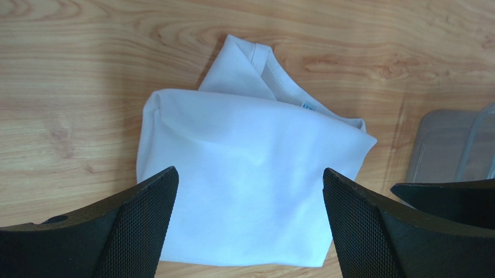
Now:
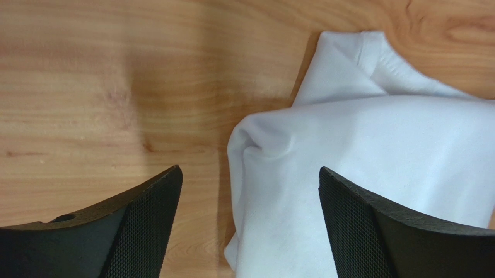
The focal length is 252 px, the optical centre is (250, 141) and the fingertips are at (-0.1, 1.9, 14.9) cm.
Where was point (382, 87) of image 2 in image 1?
[270, 88]
